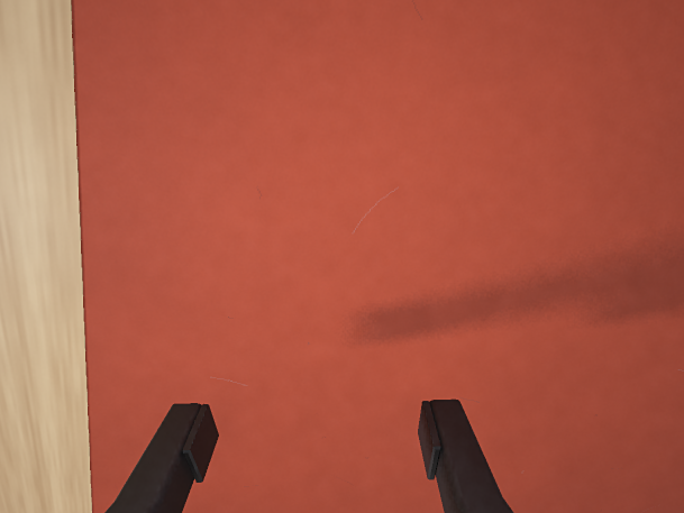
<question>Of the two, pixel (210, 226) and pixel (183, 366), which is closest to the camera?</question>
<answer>pixel (210, 226)</answer>
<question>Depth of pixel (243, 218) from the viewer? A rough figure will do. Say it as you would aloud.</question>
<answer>ten centimetres</answer>
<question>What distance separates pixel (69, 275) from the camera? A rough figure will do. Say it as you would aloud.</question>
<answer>ten centimetres</answer>
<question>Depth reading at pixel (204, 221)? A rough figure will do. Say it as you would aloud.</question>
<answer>ten centimetres</answer>
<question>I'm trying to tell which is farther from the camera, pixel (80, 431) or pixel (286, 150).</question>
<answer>pixel (80, 431)</answer>
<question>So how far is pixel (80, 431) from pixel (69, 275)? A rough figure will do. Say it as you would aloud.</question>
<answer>eight centimetres</answer>
